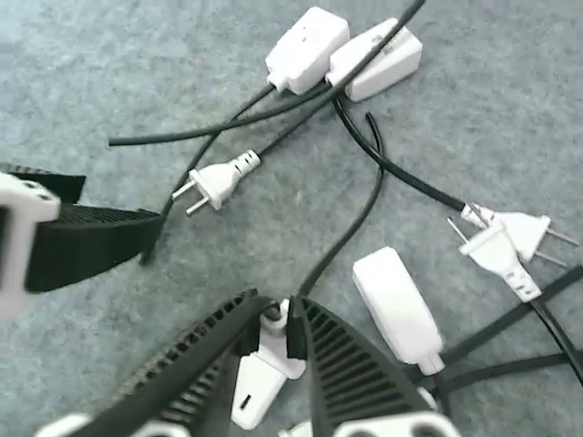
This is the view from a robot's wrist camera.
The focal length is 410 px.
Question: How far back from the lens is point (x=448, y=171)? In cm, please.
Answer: 22.6 cm.

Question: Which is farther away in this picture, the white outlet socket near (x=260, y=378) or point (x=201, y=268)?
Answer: Point (x=201, y=268).

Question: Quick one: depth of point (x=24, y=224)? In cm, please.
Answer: 12.2 cm.

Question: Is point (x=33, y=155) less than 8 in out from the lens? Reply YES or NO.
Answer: NO.

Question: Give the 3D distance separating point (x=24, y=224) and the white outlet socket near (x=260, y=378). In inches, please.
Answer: 4.7 in.

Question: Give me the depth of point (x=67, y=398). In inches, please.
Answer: 8.3 in.

